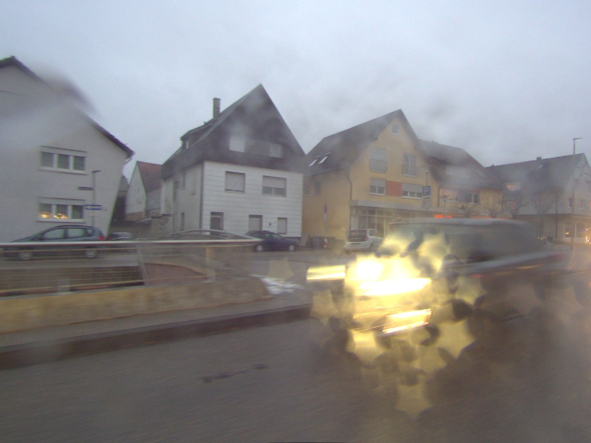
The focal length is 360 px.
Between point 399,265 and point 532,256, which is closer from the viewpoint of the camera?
point 399,265

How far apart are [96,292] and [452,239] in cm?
1143

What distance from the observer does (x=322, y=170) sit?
35.8 meters

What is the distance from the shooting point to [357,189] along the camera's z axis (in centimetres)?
3276

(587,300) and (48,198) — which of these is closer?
(587,300)

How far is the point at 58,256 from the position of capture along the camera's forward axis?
496 cm

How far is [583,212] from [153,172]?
195ft

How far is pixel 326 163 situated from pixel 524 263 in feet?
101

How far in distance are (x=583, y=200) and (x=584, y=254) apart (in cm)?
4590

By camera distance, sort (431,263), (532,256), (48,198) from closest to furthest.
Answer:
(431,263) → (532,256) → (48,198)

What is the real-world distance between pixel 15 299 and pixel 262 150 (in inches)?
810

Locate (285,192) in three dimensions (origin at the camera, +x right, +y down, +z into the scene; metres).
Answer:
(-0.82, -2.34, 30.72)

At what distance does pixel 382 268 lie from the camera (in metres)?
4.75

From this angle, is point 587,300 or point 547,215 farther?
point 547,215

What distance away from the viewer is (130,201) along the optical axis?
49.0 meters

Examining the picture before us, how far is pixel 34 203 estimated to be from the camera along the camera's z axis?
20823 millimetres

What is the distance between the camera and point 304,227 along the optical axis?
127 ft

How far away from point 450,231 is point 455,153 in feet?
145

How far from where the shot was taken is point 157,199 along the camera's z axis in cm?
3963

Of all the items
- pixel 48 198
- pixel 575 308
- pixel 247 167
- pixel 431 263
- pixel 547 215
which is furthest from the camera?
pixel 547 215

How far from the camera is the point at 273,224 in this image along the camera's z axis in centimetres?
3012

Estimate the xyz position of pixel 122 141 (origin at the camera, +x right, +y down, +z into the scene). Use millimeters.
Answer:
(-10705, -4739, 22977)

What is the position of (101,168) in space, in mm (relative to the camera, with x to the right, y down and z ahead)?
(-11835, -3091, 22712)
